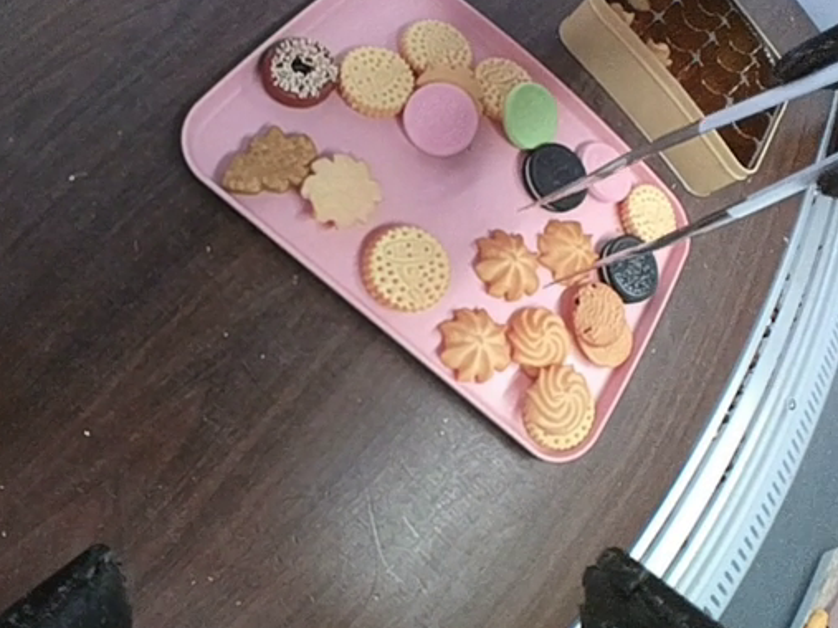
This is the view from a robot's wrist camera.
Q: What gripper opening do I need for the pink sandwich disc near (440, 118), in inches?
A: The pink sandwich disc near (440, 118): about 1.8 inches.
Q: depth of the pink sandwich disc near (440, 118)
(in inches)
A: Maybe 12.6 inches.
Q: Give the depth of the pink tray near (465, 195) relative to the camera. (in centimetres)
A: The camera is 32.9 centimetres from the pink tray near (465, 195).
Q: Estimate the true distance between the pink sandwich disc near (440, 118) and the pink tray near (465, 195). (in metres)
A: My estimate is 0.049 metres.
